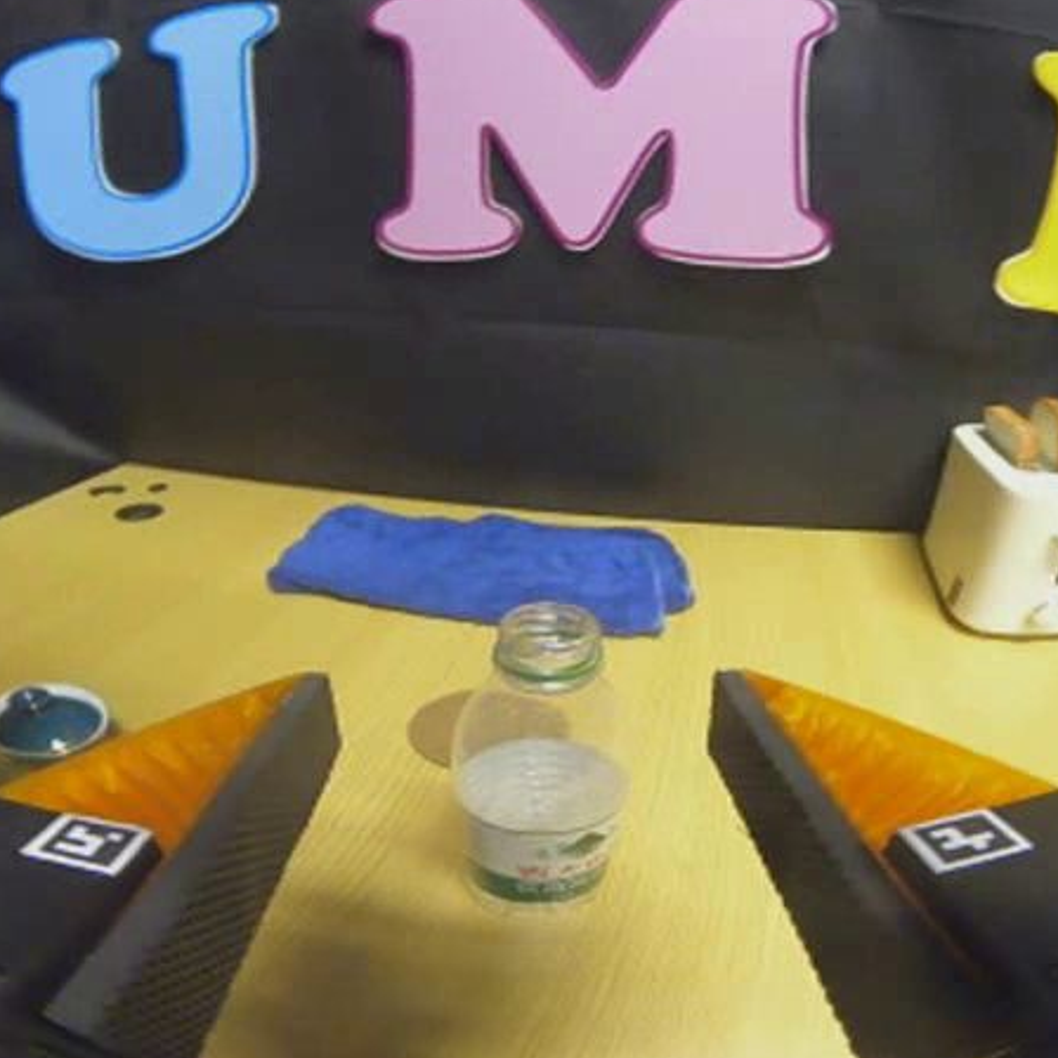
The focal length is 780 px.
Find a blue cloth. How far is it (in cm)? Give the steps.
Pixel: (461, 570)
Edge pixels: (289, 549), (689, 587)
Apparent size = √((689 − 289)² + (587 − 549)²) = 402 px
Physical size ≈ 35.6 cm
Distance = focal length × physical size / apparent size = 780 × 35.6 / 402 = 69.1 cm
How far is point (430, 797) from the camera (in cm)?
40.5
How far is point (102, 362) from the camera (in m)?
0.784
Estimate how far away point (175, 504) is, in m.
0.799
